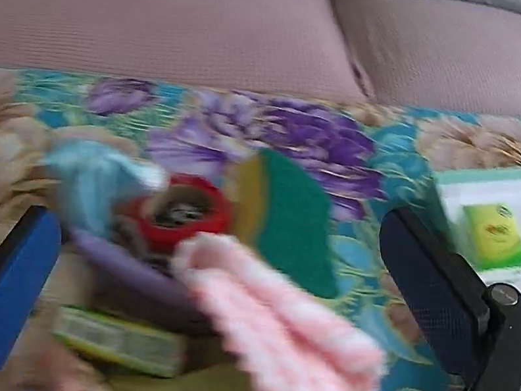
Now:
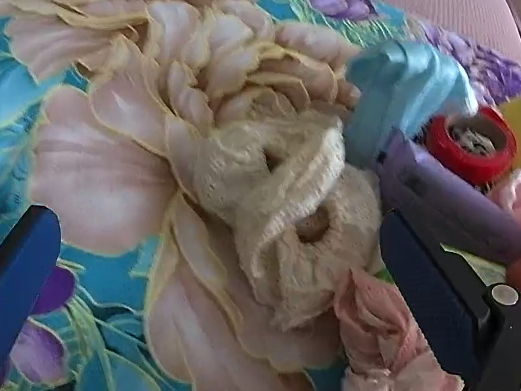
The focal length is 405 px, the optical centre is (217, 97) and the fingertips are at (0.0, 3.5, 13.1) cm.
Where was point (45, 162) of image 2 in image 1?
out of view
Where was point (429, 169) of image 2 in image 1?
[94, 251]
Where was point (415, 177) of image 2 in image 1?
[87, 258]
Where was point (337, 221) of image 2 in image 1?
[43, 300]
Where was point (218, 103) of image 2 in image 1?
out of view
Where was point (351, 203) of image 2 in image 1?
[57, 284]
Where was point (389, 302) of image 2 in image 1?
[55, 362]
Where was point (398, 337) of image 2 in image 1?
out of view
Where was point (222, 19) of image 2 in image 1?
[4, 138]
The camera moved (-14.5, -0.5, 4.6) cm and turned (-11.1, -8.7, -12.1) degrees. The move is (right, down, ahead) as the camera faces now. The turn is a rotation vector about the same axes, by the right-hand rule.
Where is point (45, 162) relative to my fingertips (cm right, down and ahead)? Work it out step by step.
Match in image 1: out of view, so can't triangulate
Depth by eye ≈ 21.6 cm
Right of the camera ≈ -9.9 cm
Down from the camera ≈ 3.7 cm
Offset = (right, down, depth) - fingertips = (-9.9, 3.7, 21.6) - (0.0, 3.5, 13.1) = (-9.9, 0.2, 8.5) cm
Between the fingers? no
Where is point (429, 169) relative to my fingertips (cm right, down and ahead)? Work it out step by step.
Match in image 1: (94, 251)
Lens distortion: too large to triangulate
Depth by eye ≈ 17.1 cm
Right of the camera ≈ 10.1 cm
Down from the camera ≈ 3.4 cm
Offset = (right, down, depth) - fingertips = (10.1, 3.4, 17.1) - (0.0, 3.5, 13.1) = (10.1, -0.1, 4.0) cm
Between the fingers? no
